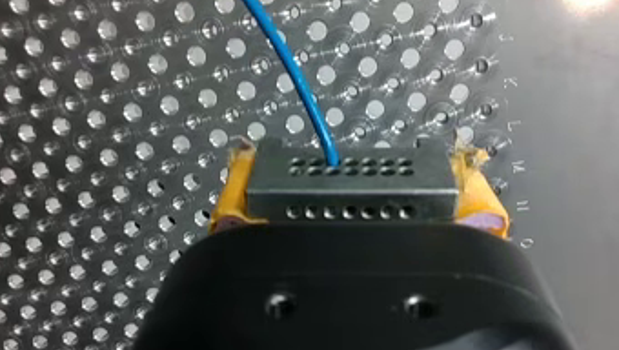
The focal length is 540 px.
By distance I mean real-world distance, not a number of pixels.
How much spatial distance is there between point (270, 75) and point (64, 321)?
192mm

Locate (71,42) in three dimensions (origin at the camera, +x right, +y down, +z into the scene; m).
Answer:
(-0.117, -0.065, 0.280)

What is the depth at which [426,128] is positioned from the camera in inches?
10.36

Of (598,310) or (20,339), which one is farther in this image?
(20,339)

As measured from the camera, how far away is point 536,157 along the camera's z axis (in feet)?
0.850

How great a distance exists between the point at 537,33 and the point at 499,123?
43 mm

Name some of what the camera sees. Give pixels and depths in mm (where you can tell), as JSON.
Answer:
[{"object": "grey connector", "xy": [355, 195]}, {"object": "table", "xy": [60, 155], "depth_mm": 296}, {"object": "blue cable", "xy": [295, 73]}]

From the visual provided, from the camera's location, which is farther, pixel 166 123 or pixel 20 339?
pixel 20 339

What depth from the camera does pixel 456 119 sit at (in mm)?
260

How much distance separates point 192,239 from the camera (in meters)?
0.298

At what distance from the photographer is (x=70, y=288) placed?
32.1 cm

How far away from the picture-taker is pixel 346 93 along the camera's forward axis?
265mm

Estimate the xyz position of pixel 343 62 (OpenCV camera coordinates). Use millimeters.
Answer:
(16, -53, 261)

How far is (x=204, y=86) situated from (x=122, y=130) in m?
0.051

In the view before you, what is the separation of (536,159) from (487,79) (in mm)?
46

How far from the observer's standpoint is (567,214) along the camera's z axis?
0.264m

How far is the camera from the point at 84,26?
27.5 cm
